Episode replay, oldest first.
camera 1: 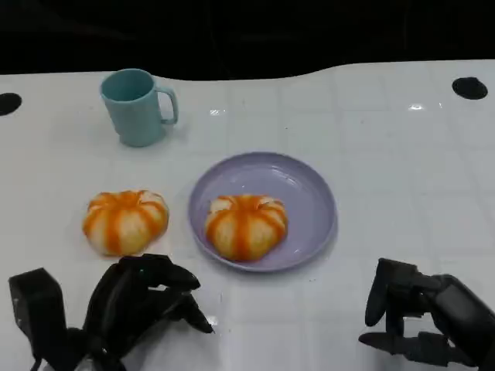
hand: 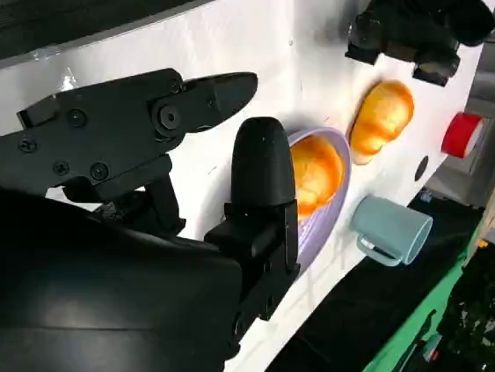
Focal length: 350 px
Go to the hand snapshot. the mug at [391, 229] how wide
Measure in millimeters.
~108 millimetres
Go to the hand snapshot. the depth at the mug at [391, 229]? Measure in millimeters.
~489 millimetres
